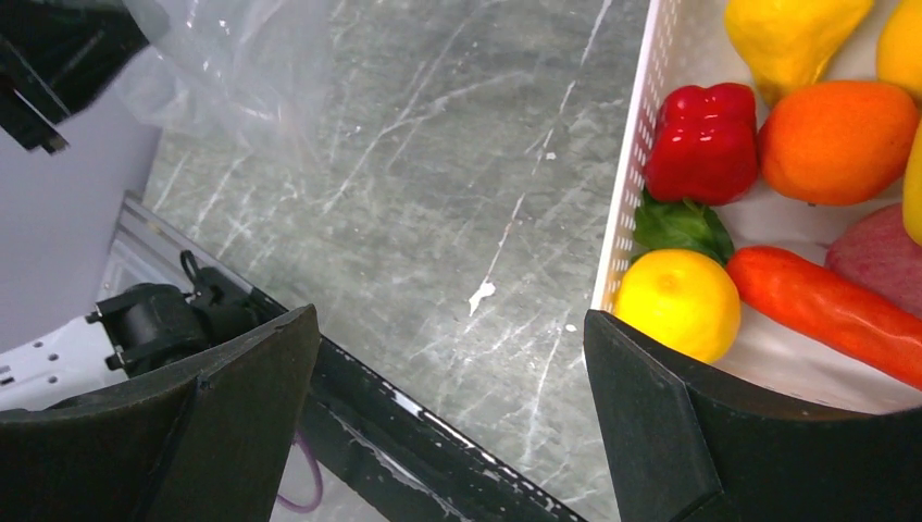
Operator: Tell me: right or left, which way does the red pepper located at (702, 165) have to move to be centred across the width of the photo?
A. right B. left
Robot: B. left
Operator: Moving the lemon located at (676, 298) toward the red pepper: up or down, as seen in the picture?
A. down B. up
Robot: B. up
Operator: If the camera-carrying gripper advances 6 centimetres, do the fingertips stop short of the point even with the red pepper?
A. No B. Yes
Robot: B. Yes
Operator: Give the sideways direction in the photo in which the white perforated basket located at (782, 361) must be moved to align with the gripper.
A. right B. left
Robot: B. left
